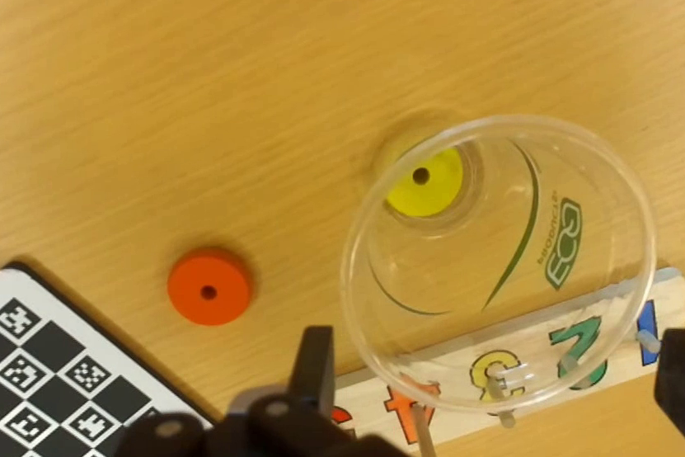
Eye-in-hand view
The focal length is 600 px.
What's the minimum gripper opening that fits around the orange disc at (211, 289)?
0.037 m.

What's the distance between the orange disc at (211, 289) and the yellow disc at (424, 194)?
0.107 m.

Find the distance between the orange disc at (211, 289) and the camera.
0.279 m.

